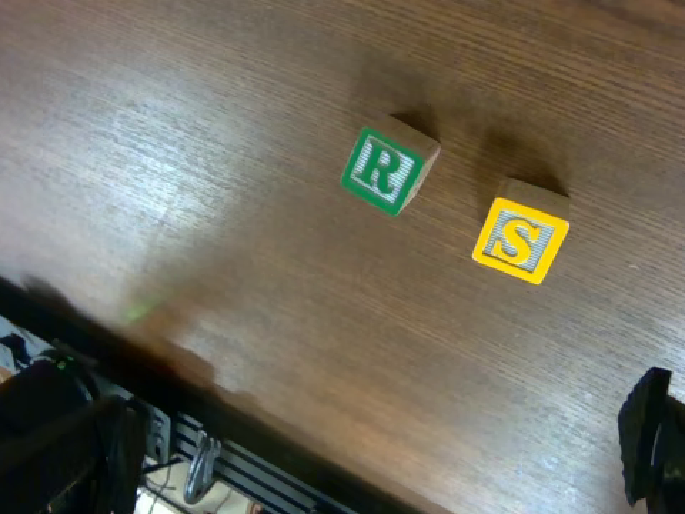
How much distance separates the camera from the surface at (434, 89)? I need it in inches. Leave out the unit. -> 8
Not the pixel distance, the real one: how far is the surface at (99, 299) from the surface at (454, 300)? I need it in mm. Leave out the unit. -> 285
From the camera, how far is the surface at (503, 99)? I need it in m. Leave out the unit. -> 0.19
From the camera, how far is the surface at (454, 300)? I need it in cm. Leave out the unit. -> 24
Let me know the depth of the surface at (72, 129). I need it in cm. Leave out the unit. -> 31
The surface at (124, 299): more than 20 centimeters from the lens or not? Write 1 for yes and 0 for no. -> 1
